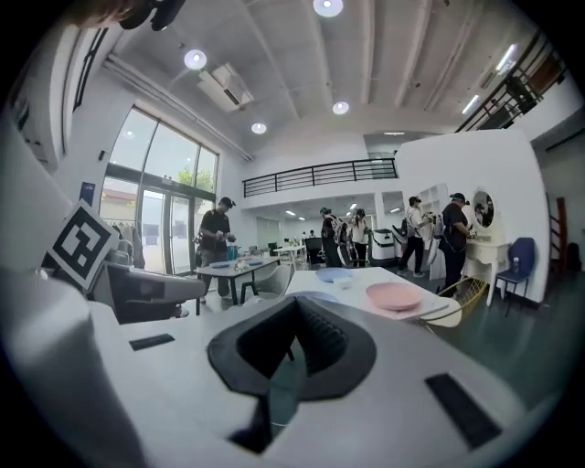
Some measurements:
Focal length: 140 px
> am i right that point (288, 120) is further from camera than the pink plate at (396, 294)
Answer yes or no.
yes
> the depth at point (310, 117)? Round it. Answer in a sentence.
Measured from the camera, point (310, 117) is 482 centimetres away.
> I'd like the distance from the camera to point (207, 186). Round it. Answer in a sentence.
Along the camera's viewing axis, point (207, 186) is 425 centimetres out.
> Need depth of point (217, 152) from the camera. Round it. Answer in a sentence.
Point (217, 152) has a depth from the camera of 442 centimetres.
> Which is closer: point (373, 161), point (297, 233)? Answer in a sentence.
In this photo, of point (373, 161) and point (297, 233), the one closer to the camera is point (373, 161).
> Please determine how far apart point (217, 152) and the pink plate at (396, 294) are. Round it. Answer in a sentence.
The direct distance between point (217, 152) and the pink plate at (396, 294) works out to 622 centimetres.
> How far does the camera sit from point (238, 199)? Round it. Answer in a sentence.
By my estimate, point (238, 199) is 543 centimetres from the camera.
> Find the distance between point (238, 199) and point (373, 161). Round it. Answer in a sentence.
The distance separating point (238, 199) and point (373, 161) is roughly 549 centimetres.
